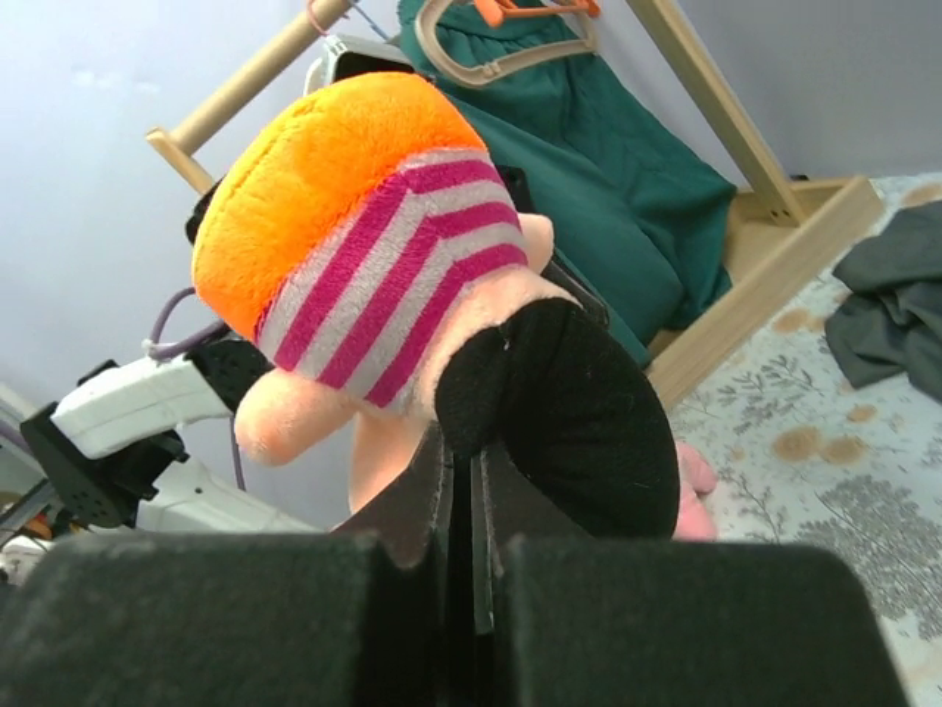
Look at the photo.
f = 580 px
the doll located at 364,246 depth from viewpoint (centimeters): 13.0
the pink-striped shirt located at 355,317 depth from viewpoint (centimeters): 13.2
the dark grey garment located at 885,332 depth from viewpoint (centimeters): 48.9
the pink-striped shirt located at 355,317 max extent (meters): 0.070
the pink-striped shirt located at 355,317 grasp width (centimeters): 3.1
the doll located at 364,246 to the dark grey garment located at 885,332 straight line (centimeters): 52.2
